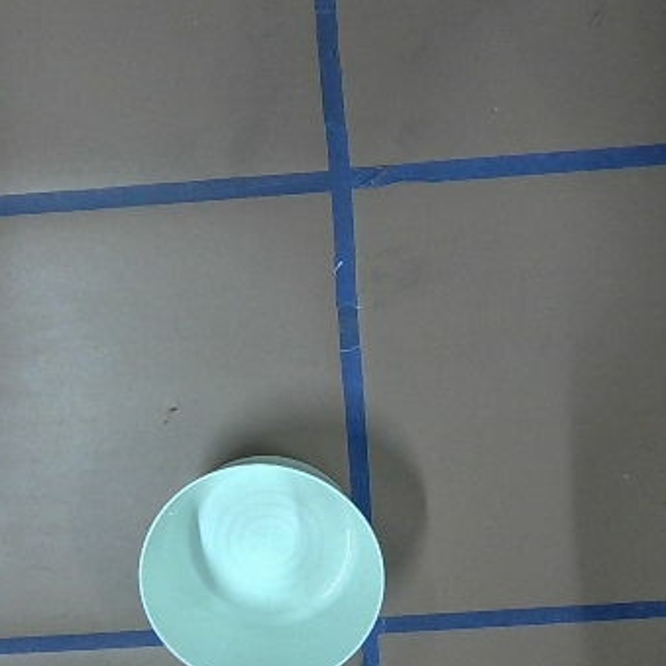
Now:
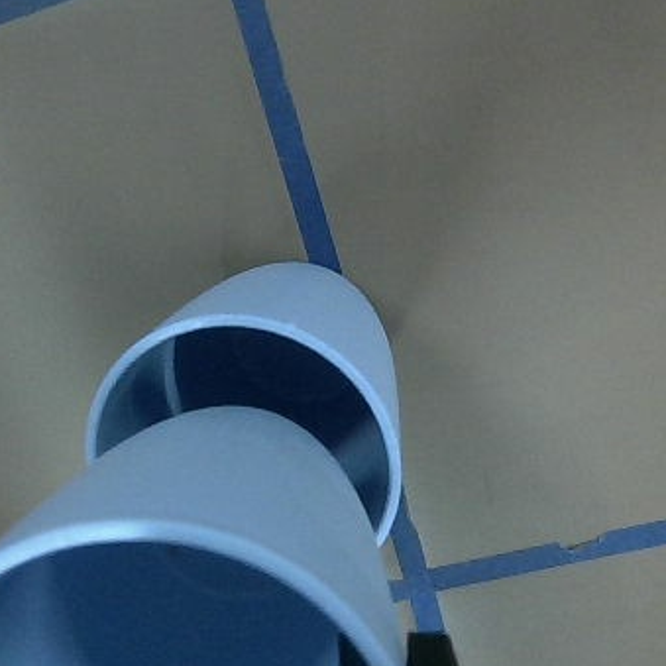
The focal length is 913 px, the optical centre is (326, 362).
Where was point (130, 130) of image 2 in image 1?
out of view
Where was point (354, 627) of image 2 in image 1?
moved
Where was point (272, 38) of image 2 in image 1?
out of view
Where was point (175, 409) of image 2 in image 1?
out of view
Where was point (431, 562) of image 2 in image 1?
out of view
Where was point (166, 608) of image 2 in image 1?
out of view
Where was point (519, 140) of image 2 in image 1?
out of view
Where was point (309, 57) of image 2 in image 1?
out of view
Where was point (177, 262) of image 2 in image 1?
out of view
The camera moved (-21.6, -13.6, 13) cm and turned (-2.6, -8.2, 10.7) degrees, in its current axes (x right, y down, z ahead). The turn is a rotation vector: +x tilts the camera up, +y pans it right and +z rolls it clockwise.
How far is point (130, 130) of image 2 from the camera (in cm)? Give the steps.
In image 1: out of view, so can't triangulate
Depth: about 30.2 cm
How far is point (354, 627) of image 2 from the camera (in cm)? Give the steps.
In image 1: it moved, so can't triangulate
Depth: about 13.4 cm
